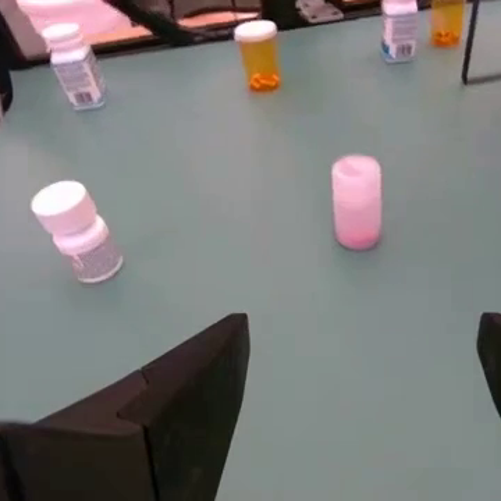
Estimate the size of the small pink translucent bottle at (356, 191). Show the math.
Real size ≈ 6.6 cm
Endpoints: (356, 155), (356, 249)
Size in the image = 249 − 155 = 94 px
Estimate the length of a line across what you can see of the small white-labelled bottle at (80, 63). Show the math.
Real size ≈ 4.4 cm
Endpoints: (56, 73), (95, 58)
Size in the image = √((95 − 56)² + (73 − 58)²) = 42 px
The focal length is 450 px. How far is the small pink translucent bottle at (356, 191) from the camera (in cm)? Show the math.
Depth = focal length × real size / size in the image = 450 × 6.6 / 94 = 31.6 cm
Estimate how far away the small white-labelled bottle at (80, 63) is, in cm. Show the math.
Depth = focal length × real size / size in the image = 450 × 4.4 / 42 = 47.1 cm
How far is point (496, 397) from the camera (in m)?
0.097
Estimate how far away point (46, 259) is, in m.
0.343
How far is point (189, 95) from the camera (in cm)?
52.3
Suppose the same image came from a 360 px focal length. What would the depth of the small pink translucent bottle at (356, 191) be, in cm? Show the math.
Depth = focal length × real size / size in the image = 360 × 6.6 / 94 = 25.3 cm
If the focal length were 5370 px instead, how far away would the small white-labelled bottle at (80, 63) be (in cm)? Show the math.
Depth = focal length × real size / size in the image = 5370 × 4.4 / 42 = 562.6 cm
